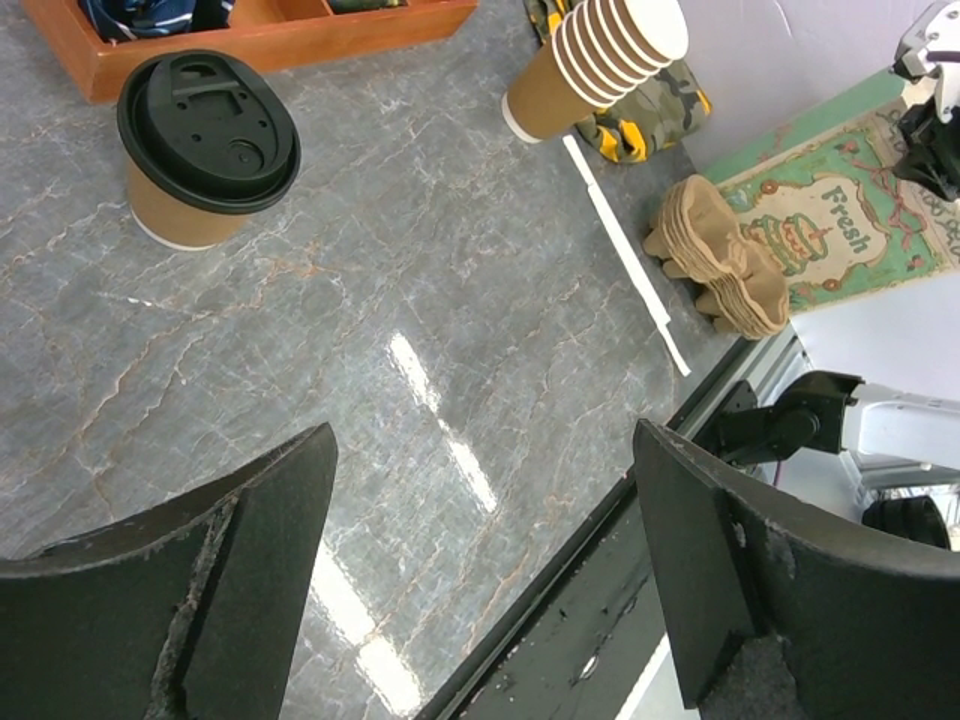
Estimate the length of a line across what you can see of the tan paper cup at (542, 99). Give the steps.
Actual size ≈ 6.7 cm
Edge pixels: (523, 72), (564, 129)
Apparent size = √((564 - 523)² + (129 - 72)²) = 70 px
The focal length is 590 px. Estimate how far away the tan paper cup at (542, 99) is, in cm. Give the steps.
Distance from the camera = focal length · actual size / apparent size = 590 · 6.7 / 70 = 56.5 cm
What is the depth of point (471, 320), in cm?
50.4
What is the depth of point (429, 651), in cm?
40.5
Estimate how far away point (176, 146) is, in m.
0.28
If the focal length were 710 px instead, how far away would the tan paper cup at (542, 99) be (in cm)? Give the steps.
Distance from the camera = focal length · actual size / apparent size = 710 · 6.7 / 70 = 68.0 cm
